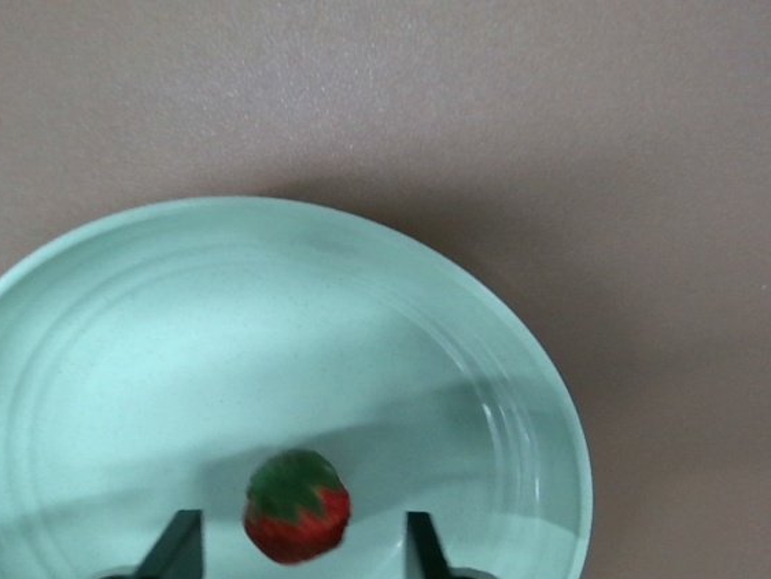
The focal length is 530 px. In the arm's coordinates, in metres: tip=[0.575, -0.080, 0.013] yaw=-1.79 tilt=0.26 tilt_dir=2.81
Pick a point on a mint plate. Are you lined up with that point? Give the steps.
Mint plate: pixel (59, 314)
Spot straight below the gripper: (302, 536)
Error right in the picture: about -0.069 m
Error up in the picture: about 0.070 m
Picture right, in the arm's axes = (cos(yaw), sin(yaw)) = (cos(-1.79), sin(-1.79)) = (-0.217, -0.976)
Picture up, in the arm's axes = (-sin(yaw), cos(yaw)) = (0.976, -0.217)
Move = error right * picture right + error up * picture up = -0.069 * (-0.217, -0.976) + 0.070 * (0.976, -0.217) = (0.083, 0.052) m
Goal = tip + move = (0.575, -0.080) + (0.083, 0.052) = (0.658, -0.028) m
Length of the move = sqrt(0.083^2 + 0.052^2) = 0.098 m
Lined up (within 0.02 m)? 0.098 >= 0.02, so no
